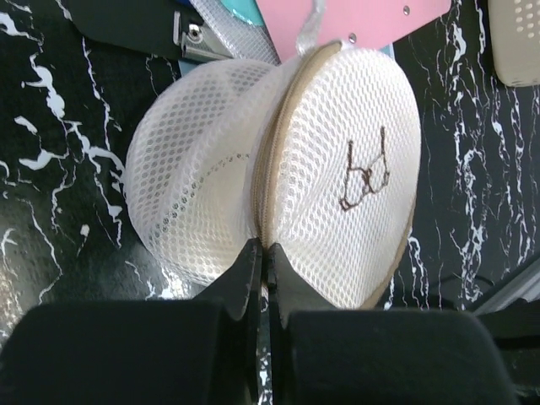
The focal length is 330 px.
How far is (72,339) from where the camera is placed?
3.2cm

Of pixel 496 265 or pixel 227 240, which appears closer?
pixel 227 240

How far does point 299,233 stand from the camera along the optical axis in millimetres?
157

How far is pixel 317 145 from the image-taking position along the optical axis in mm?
150

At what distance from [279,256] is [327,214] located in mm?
55

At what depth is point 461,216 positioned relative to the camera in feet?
1.405

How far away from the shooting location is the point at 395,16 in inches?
11.45

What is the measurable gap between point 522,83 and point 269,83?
44.7 cm

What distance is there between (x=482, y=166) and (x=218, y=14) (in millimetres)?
399

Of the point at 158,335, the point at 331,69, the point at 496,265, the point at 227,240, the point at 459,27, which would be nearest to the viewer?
the point at 158,335

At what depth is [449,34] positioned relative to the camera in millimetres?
378

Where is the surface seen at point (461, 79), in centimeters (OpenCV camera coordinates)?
(23.3, -15.4, 39.9)

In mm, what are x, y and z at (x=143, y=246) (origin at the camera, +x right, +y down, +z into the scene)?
(-87, 28, 224)

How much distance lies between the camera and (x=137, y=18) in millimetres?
204

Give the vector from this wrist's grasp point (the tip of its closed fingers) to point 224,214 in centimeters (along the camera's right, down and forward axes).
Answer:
(-2.1, -1.5, 1.6)

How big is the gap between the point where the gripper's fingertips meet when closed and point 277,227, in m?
0.013

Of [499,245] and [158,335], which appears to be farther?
[499,245]

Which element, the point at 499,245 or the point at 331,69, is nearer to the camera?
the point at 331,69

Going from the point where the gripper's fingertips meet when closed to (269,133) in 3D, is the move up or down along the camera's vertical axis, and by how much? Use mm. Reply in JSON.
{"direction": "up", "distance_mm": 49}

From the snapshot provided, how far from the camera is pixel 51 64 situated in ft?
0.616

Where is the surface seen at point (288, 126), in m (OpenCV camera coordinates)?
(0.007, -0.033, 0.137)

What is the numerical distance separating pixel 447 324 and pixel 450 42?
1.464 feet

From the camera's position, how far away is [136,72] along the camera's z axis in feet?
0.692

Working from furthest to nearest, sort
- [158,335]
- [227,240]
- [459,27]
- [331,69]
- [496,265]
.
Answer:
[496,265]
[459,27]
[227,240]
[331,69]
[158,335]

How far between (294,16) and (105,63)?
0.137 meters

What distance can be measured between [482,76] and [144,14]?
419 millimetres

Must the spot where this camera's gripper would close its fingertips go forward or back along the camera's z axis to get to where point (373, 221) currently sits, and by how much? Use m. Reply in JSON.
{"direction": "forward", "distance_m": 0.045}
